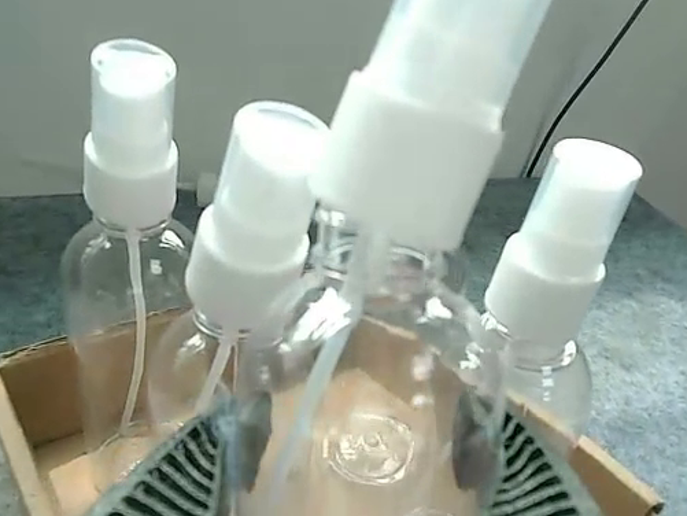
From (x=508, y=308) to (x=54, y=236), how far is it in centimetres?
27.9

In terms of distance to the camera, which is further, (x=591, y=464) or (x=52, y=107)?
(x=52, y=107)

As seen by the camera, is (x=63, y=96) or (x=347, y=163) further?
(x=63, y=96)

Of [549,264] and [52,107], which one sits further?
[52,107]

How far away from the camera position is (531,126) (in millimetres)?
490

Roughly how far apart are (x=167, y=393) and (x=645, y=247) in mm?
380

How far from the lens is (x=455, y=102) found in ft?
0.256

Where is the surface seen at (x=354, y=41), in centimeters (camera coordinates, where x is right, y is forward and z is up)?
(0.7, 40.5, 13.9)

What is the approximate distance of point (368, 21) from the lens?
40.0 centimetres

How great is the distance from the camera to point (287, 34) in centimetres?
38.7

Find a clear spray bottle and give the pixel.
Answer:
[362,353]

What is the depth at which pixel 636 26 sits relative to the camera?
471 mm

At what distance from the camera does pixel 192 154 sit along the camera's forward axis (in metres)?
0.404

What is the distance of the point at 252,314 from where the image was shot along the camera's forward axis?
12.3 cm

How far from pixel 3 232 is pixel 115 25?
0.425 feet

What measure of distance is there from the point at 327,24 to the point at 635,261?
9.85 inches

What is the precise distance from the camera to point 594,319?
0.340 metres

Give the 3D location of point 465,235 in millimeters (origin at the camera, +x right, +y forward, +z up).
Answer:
(80, 406, 15)
